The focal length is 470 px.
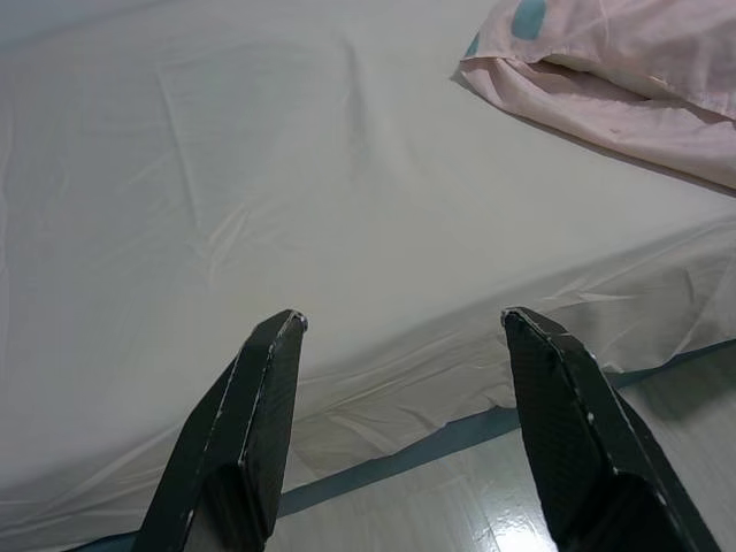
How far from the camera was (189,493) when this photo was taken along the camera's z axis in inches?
2.46

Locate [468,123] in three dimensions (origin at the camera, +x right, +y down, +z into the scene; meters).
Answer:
(0.114, -0.175, 0.531)

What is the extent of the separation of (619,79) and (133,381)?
1.943 feet

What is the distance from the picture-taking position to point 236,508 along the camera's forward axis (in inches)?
2.80

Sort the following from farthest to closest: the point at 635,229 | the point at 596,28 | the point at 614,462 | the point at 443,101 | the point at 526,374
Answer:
the point at 443,101, the point at 596,28, the point at 635,229, the point at 526,374, the point at 614,462

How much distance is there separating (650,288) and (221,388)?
0.487m

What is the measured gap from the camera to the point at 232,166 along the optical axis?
558mm

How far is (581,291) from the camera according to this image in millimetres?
435

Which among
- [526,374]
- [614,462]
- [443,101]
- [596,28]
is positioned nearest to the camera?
[614,462]

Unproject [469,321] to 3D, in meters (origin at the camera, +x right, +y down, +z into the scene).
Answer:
(0.092, 0.044, 0.422)

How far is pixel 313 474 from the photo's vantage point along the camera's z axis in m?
0.524

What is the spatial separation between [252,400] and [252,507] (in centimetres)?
1.7

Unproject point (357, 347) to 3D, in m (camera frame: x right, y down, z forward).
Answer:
(-0.012, 0.066, 0.409)

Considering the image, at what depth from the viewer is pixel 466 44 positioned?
627mm

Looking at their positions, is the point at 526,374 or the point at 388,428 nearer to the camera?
the point at 526,374

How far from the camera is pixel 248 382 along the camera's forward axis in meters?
0.079

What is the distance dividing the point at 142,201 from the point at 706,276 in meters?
0.637

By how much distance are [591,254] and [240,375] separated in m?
0.424

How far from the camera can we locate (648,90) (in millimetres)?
494

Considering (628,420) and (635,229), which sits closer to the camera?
(628,420)

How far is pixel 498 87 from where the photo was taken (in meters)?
0.535

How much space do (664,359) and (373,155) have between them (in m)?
0.437

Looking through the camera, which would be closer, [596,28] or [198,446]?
[198,446]
